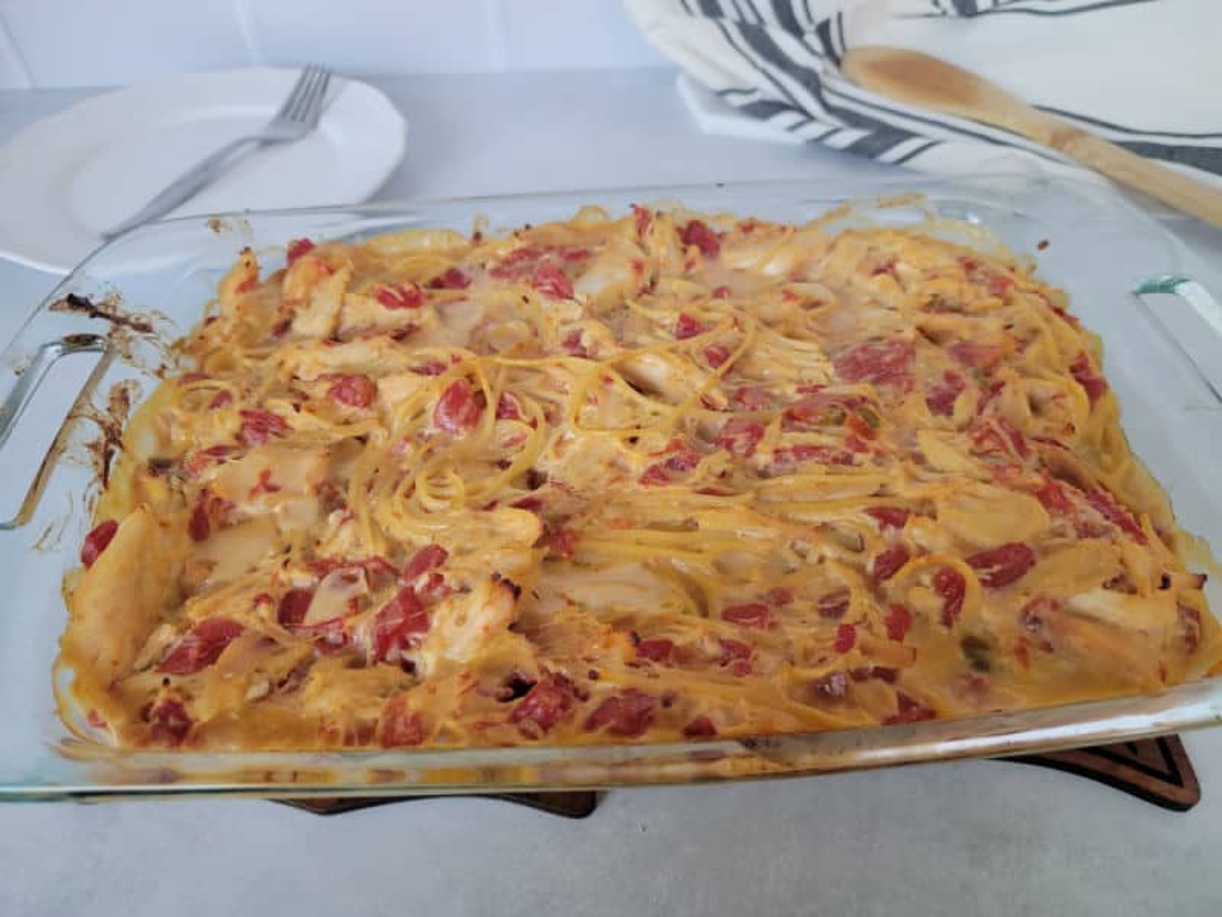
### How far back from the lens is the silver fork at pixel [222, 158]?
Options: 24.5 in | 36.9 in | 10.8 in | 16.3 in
24.5 in

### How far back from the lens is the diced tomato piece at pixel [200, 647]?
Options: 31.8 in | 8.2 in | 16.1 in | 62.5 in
16.1 in

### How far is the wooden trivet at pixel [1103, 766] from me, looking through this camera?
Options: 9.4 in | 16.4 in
16.4 in

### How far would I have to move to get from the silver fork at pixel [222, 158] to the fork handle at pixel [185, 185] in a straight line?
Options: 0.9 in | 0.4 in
0.9 in

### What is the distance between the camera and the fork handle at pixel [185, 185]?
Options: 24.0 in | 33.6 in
24.0 in

